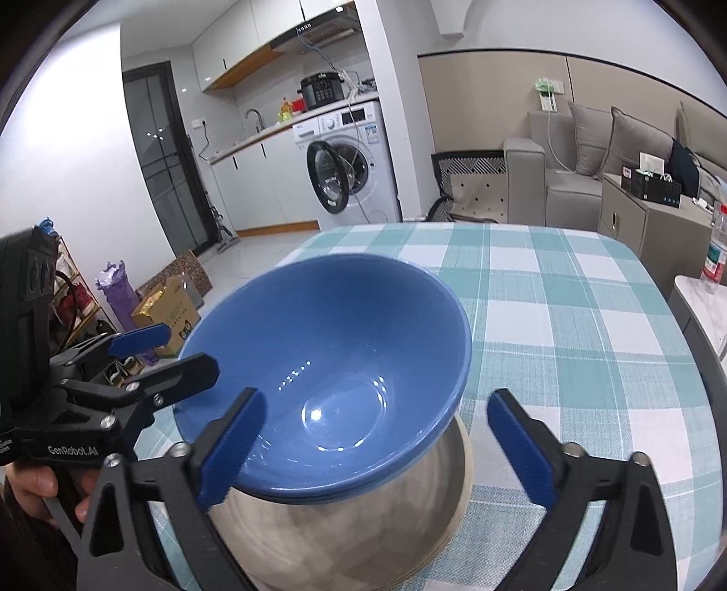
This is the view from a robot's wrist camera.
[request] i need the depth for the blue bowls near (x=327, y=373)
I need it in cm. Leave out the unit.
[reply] 20.4
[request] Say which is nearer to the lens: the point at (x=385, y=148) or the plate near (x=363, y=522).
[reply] plate near (x=363, y=522)
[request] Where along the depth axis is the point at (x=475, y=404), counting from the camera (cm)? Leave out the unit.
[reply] 21.6
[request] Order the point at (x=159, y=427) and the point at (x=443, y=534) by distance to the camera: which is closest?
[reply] point at (x=443, y=534)
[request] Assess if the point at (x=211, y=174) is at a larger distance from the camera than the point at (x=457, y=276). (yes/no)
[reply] Yes.
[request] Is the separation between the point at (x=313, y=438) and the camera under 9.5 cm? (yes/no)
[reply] No.
